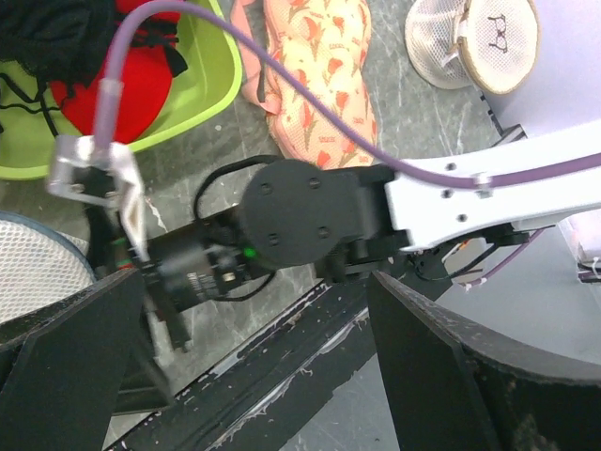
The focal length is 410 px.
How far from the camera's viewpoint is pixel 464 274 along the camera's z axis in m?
0.624

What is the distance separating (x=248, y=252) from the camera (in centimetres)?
24.8

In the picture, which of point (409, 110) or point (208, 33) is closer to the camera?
point (208, 33)

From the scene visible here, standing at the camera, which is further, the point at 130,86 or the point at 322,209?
the point at 130,86

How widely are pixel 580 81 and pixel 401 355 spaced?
0.745 meters

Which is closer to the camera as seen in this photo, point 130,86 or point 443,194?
point 443,194

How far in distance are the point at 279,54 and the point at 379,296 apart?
42.8 cm

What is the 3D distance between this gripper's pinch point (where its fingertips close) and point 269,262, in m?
0.062

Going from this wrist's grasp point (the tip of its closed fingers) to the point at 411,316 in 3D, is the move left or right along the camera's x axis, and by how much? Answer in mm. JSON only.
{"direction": "right", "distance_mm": 45}

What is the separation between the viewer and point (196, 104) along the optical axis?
452 millimetres

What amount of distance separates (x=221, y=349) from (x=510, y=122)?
67.6 cm

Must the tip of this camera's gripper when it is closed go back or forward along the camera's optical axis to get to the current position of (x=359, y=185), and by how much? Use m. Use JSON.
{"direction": "forward", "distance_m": 0.083}

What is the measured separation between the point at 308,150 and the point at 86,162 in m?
0.293

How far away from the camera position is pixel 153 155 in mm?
429

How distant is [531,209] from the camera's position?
241 millimetres

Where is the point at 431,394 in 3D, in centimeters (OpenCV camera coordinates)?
(2.9, 3.7, 9.2)

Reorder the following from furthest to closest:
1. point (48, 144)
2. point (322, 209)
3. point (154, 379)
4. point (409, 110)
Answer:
point (409, 110)
point (48, 144)
point (154, 379)
point (322, 209)

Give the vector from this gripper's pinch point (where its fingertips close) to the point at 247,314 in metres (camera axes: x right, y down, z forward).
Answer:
(-0.043, 0.081, 0.303)

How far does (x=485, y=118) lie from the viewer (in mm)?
730

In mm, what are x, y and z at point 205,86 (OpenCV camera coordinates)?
(-109, -157, 454)

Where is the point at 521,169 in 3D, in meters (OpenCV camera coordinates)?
(0.127, -0.032, 0.244)

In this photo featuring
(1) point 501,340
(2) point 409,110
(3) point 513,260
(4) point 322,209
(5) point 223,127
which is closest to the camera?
(1) point 501,340

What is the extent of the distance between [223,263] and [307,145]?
0.777ft

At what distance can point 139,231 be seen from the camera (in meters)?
0.242

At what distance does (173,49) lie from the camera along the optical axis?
40.5 centimetres

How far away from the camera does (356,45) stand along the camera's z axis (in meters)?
0.530

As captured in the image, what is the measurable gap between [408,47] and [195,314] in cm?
52.0
